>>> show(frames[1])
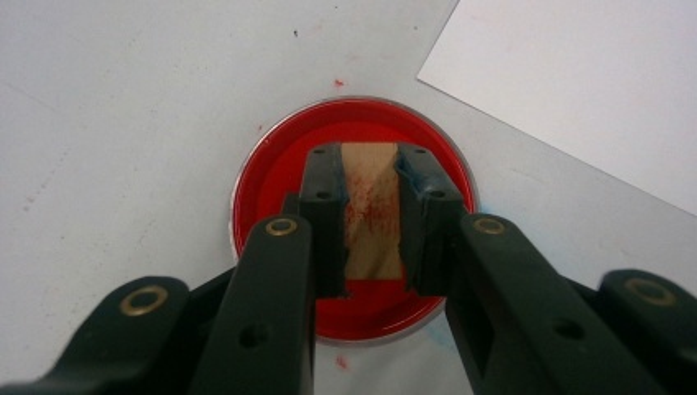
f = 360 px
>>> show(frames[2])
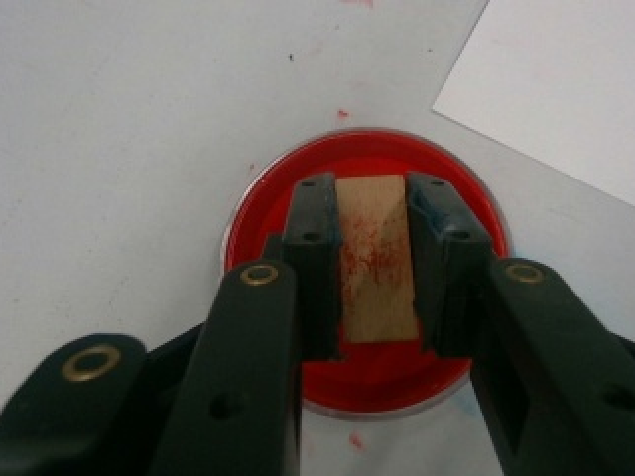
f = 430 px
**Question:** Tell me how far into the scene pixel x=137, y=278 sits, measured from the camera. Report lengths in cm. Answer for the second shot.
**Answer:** About 13.8 cm

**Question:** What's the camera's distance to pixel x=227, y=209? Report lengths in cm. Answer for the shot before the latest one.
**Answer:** About 13.0 cm

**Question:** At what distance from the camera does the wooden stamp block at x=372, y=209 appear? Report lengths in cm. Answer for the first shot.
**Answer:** About 10.3 cm

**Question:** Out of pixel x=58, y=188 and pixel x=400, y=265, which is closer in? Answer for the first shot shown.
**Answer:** Pixel x=400, y=265

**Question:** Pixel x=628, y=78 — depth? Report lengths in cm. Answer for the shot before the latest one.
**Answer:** About 12.6 cm

